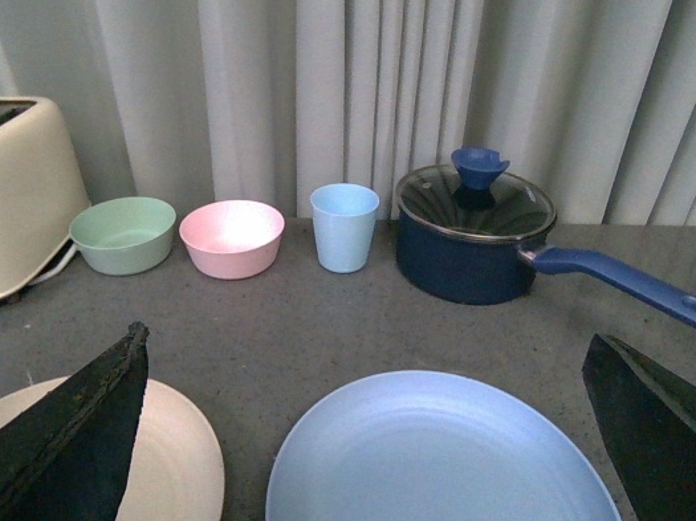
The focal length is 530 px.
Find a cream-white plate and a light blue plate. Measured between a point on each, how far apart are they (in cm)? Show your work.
Cream-white plate: pixel (179, 463), depth ≈ 37.1 cm
Light blue plate: pixel (444, 469), depth ≈ 38.1 cm
Gap across the image ≈ 19.0 cm
Depth gap = 38.1 − 37.1 = 1.0 cm
Distance = √(gap across the image² + depth gap²) = √(19.0² + 1.0²) = 19.0 cm
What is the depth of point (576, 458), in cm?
36.7
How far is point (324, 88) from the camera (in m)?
0.616
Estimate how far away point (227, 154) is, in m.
0.657
